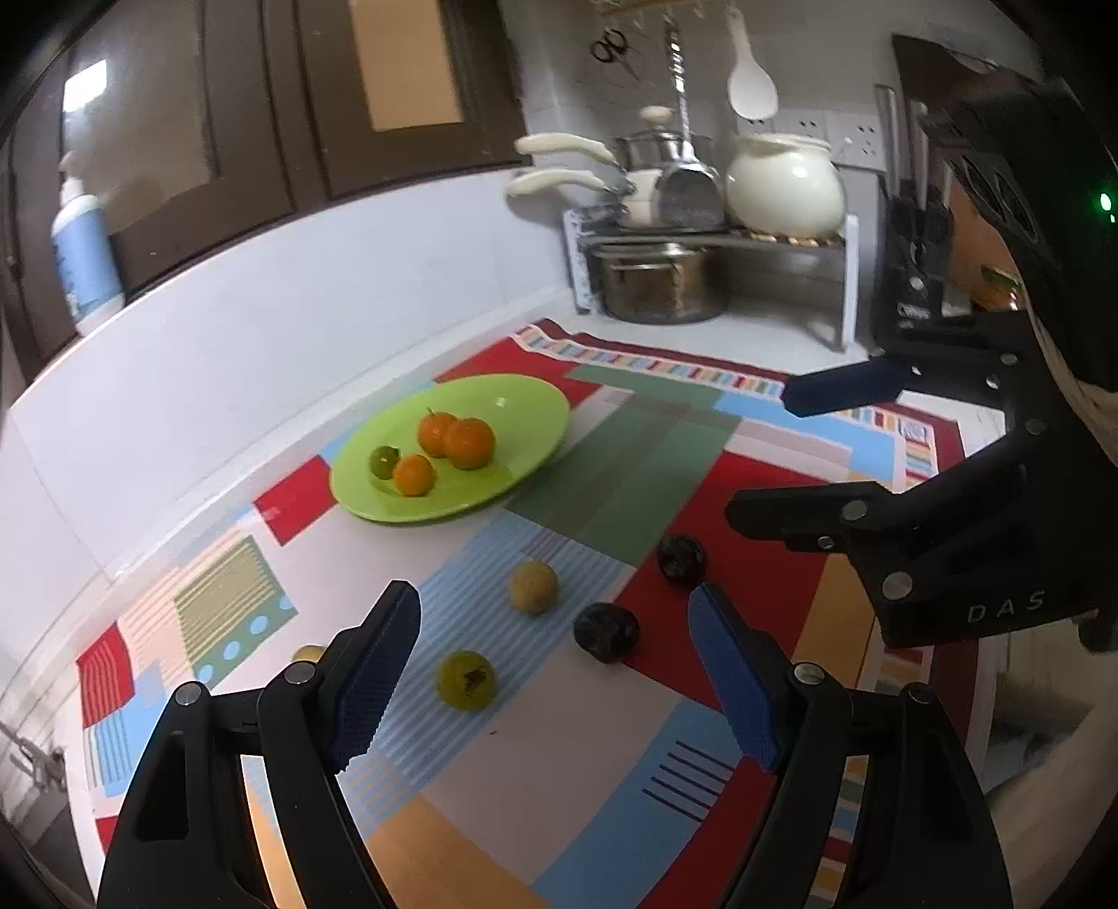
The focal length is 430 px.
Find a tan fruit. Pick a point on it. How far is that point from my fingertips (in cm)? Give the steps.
Where the fingertips would meet: at (554, 586), depth ≈ 13.1 cm
Tan fruit: at (533, 588), depth ≈ 21.3 cm
Forward = object depth − fingertip depth = 21.3 − 13.1 = 8.2 cm
Right of the fingertips ≈ -1.1 cm
Down from the fingertips ≈ 2.3 cm
Straight-line distance = √(forward² + right² + down²) = √(8.2² + (-1.1)² + 2.3²) = 8.6 cm
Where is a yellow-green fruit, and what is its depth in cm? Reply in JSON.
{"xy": [467, 680], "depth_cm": 17.2}
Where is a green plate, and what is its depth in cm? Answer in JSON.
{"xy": [532, 413], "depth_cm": 37.4}
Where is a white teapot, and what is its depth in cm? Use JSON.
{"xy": [783, 186], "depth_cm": 33.6}
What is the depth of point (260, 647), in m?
0.222
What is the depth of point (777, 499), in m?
0.112
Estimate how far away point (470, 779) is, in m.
0.152
